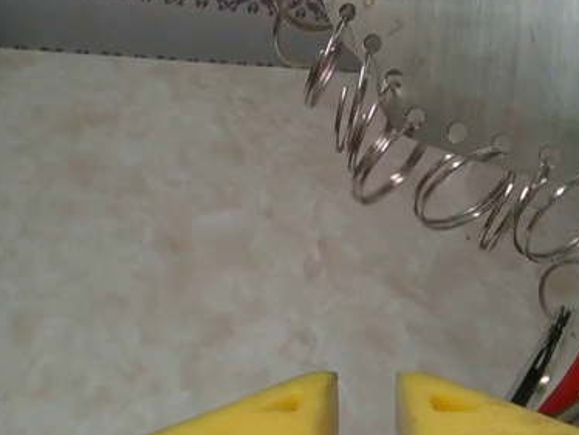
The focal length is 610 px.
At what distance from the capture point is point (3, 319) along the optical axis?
0.375m

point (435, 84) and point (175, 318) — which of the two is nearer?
point (435, 84)

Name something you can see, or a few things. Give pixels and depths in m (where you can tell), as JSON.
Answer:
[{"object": "large thin grey metal keyring", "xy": [567, 27]}, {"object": "counter", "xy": [56, 259], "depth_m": 0.417}]

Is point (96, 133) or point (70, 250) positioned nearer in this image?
point (70, 250)

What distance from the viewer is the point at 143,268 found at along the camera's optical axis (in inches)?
16.76

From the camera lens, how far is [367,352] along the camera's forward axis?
0.412 metres

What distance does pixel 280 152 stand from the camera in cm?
56.7

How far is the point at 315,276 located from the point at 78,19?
402mm

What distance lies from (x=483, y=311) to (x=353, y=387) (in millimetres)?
136

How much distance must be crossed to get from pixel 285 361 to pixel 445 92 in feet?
0.979

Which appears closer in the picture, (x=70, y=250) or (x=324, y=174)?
(x=70, y=250)

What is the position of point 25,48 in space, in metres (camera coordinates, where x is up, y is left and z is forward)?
(0.178, 0.274, 0.662)

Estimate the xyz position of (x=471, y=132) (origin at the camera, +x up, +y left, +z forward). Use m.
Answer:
(0.017, -0.037, 0.119)

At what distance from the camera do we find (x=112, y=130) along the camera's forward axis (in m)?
0.534

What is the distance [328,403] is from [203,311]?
333mm

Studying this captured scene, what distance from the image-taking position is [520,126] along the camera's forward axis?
0.370 feet

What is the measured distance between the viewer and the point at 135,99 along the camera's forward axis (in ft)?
1.892

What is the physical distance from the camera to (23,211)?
1.453 ft
